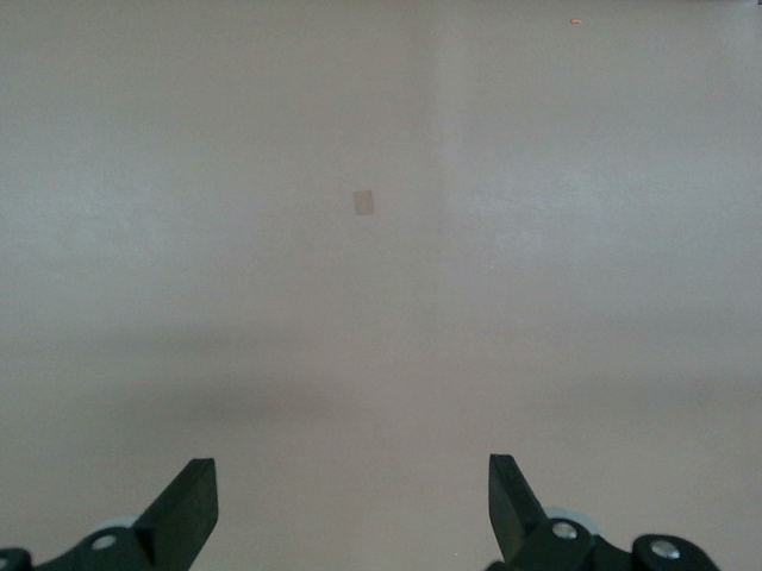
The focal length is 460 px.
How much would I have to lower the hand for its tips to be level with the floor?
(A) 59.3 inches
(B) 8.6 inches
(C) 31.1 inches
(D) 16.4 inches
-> D
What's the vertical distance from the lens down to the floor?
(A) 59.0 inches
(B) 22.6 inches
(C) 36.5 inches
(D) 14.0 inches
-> B
